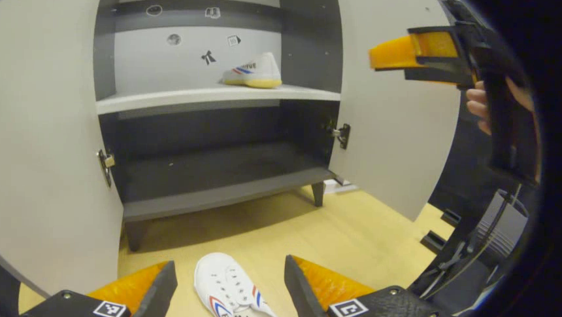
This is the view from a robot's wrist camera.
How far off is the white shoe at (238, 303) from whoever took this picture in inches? 9.1 in.
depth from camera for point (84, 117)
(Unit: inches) 6.2 in.
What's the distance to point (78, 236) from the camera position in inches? 4.3 in.
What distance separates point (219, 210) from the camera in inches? 19.4 in.
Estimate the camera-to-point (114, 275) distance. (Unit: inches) 6.2 in.
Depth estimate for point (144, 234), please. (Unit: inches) 14.1 in.
